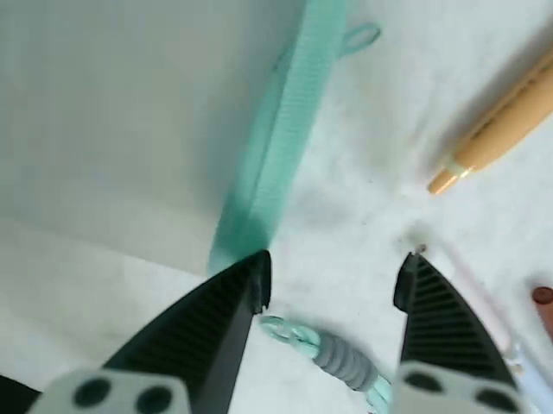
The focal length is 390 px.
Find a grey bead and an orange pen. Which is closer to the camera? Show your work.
Grey bead: pixel (337, 357), depth ≈ 18.6 cm
Orange pen: pixel (492, 129), depth ≈ 11.8 cm
Depths: 11.8 < 18.6
Answer: orange pen
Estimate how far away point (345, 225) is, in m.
0.15
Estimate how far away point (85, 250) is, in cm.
17.7
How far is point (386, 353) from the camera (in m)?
0.19
